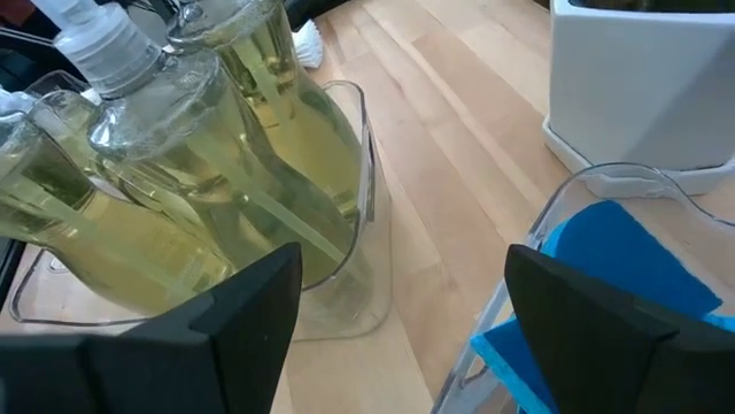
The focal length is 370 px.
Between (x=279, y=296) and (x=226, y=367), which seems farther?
(x=279, y=296)

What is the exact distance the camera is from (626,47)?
0.190 m

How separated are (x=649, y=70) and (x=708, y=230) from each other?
0.122m

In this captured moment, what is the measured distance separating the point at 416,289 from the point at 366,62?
312 millimetres

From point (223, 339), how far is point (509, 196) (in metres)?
0.275

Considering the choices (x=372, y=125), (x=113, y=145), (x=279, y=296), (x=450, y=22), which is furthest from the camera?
(x=450, y=22)

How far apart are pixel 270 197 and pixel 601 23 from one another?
0.191 meters

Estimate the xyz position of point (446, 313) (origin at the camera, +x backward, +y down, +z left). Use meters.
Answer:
(-0.260, 0.074, -0.055)

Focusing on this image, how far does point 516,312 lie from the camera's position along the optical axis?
0.100 metres

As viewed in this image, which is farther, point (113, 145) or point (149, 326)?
point (113, 145)

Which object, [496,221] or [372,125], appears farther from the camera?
[372,125]

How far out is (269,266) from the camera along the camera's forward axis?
0.090 m

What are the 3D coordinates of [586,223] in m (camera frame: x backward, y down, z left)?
(-0.189, 0.008, -0.111)

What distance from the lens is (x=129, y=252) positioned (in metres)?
0.202

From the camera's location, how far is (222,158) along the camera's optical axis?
161 mm

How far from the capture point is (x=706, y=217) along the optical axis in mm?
241

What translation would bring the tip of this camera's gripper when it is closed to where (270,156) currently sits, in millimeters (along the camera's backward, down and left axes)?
(-77, -43, 59)

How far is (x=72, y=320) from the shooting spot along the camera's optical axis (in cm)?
37.0

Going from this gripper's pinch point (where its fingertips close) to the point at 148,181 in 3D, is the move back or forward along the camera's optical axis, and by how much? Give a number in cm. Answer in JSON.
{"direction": "forward", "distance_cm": 4.7}

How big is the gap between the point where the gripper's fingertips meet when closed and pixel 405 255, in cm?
18.9

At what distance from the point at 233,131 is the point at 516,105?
28.2 cm

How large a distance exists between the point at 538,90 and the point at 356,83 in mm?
202

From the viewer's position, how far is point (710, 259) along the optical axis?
0.746ft

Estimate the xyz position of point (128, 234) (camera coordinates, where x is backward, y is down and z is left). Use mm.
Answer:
(-202, 14, 130)

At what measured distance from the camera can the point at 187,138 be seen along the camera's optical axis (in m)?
0.146

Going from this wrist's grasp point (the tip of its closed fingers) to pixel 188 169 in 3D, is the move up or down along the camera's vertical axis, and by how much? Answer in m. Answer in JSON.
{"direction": "up", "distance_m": 0.034}

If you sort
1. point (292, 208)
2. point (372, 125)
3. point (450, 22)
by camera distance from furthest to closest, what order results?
point (450, 22)
point (372, 125)
point (292, 208)
